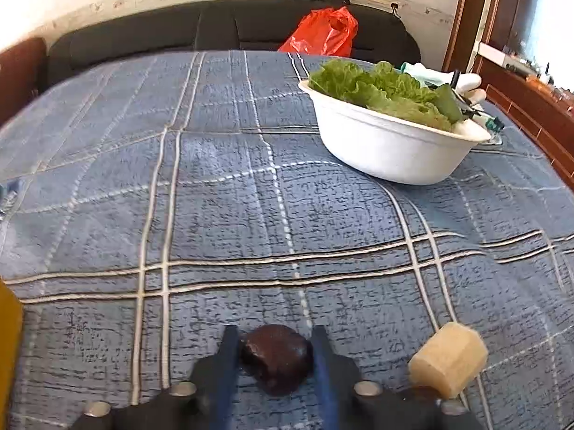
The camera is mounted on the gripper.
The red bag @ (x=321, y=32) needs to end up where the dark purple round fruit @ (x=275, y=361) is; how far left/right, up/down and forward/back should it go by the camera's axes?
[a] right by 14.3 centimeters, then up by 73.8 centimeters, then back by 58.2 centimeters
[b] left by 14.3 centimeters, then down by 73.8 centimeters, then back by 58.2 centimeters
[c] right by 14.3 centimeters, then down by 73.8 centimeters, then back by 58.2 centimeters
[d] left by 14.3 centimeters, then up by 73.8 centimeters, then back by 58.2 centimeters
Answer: [b]
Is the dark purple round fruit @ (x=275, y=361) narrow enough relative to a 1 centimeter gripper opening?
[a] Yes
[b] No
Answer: [b]
